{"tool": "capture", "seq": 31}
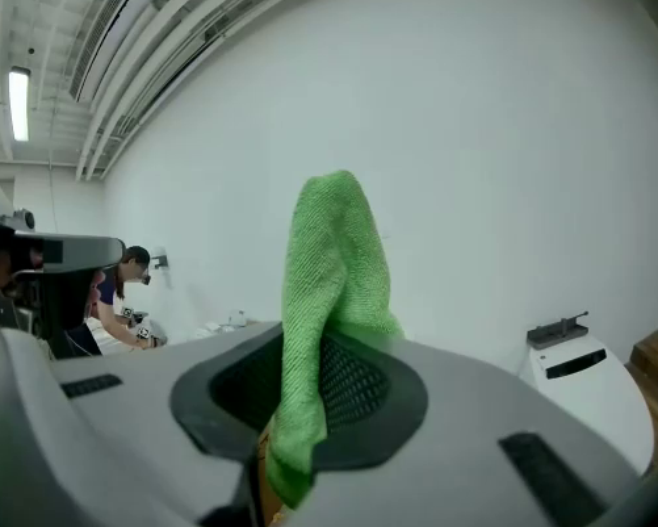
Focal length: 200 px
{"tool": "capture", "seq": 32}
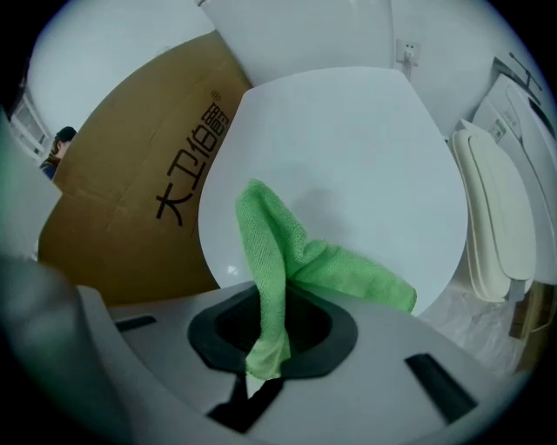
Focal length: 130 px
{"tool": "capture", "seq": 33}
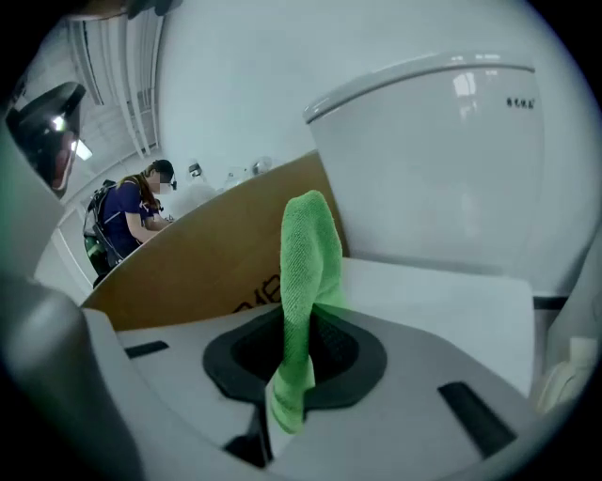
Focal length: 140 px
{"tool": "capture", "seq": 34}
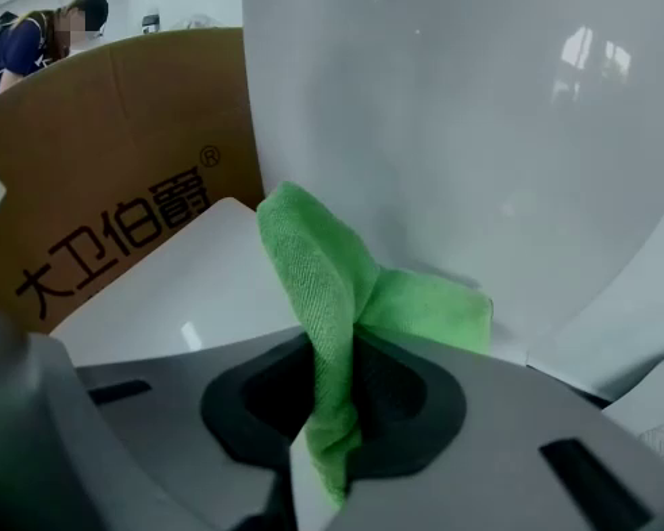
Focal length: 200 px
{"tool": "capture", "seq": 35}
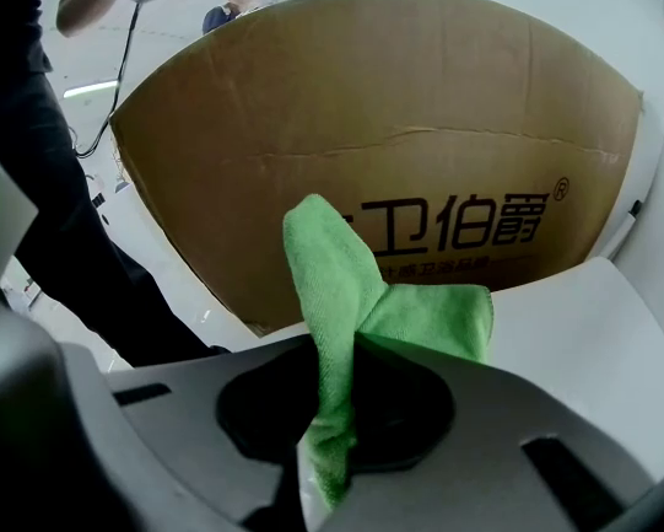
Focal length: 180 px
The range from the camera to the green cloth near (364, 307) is 4 inches.
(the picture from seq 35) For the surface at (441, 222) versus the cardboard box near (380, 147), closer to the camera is the cardboard box near (380, 147).
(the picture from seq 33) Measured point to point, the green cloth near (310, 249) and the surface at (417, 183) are 7 inches apart.
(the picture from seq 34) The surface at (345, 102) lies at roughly 4 inches from the camera.
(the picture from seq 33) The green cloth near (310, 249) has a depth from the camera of 4 inches.
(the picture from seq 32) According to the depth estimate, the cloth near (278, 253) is 4 inches from the camera.
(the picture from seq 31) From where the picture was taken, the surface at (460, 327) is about 29 inches away.
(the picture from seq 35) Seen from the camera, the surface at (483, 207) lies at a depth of 7 inches.
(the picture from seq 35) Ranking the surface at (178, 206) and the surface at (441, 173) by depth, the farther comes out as the surface at (178, 206).
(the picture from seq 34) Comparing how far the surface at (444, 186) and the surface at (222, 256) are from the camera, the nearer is the surface at (444, 186).
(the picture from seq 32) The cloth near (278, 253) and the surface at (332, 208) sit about 3 inches from each other.
